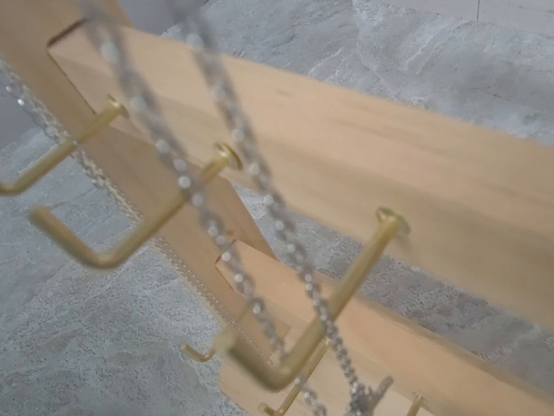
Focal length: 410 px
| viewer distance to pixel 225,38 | 52.9 cm |
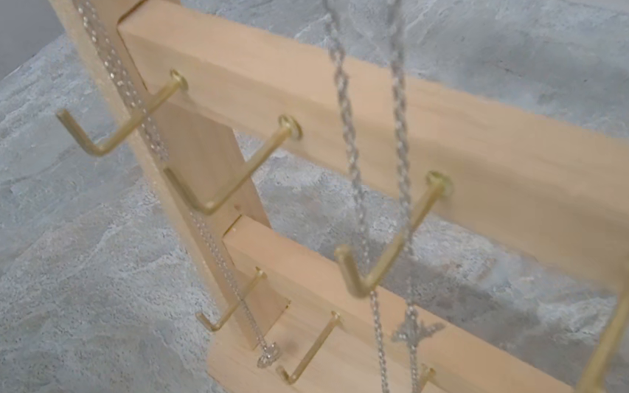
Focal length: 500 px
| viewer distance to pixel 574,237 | 9.0 cm |
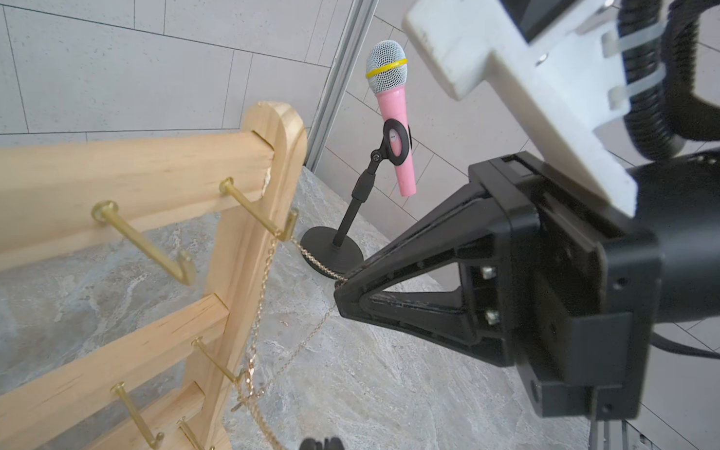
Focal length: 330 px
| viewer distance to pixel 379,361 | 42.6 cm |
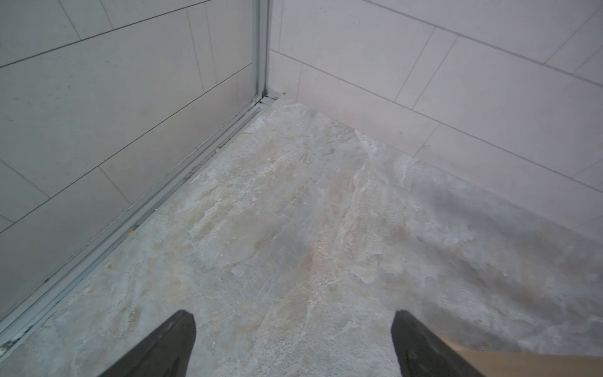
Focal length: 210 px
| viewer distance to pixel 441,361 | 6.2 cm |
